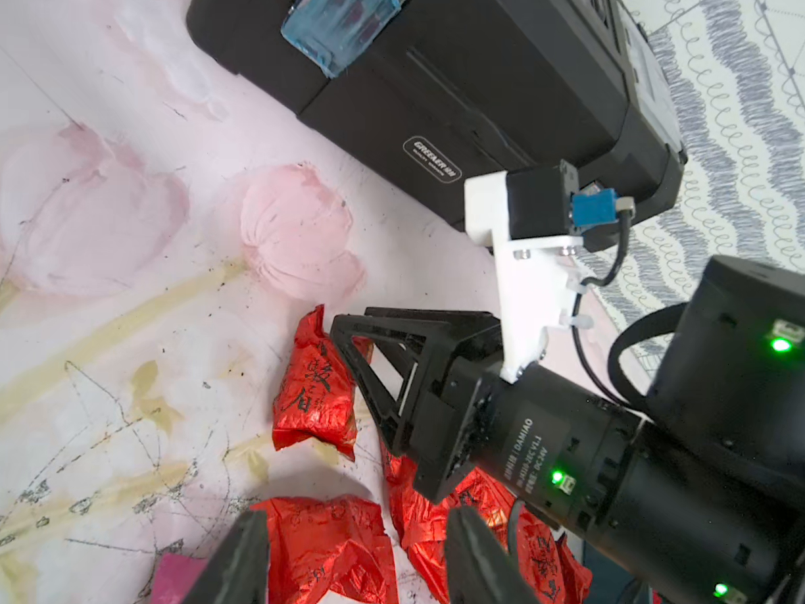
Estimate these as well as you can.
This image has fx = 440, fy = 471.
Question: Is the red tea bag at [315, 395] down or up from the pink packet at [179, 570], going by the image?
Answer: up

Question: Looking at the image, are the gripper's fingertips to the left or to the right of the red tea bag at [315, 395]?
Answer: right

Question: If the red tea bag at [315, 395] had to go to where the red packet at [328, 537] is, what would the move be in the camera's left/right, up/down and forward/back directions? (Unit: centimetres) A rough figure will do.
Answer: right: 1cm, then down: 6cm, then back: 3cm

